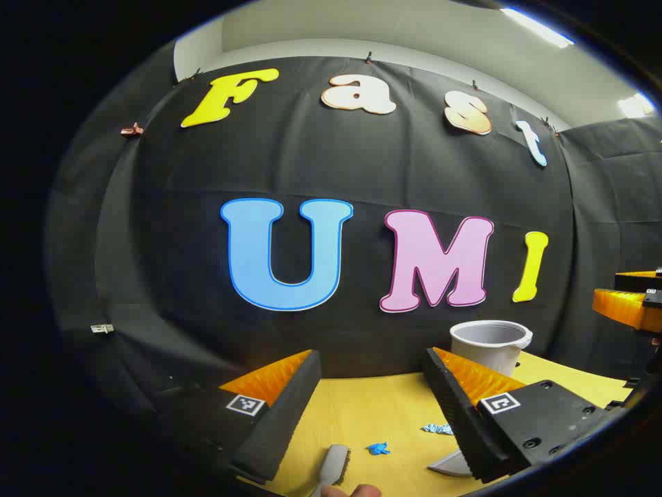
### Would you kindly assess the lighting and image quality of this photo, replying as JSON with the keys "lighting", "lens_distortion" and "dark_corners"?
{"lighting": "indoor, with bright ceiling lights at the upper right", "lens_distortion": "strong fisheye curvature", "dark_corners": true}

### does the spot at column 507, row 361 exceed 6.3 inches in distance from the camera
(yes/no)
Yes.

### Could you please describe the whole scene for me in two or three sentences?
A fisheye view looks over a yellow table toward a black cloth backdrop decorated with colourful cut-out letters. Two black and orange gripper fingers with square markers reach in from the bottom, and another black and orange device is partly visible at the right. On the table are a pale bucket-like container, a grey brush-like item and a few small blue or patterned pieces.

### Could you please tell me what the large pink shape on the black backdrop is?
It is a cut-out letter M.

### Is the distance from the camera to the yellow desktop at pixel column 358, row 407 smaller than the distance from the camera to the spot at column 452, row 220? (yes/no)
Yes.

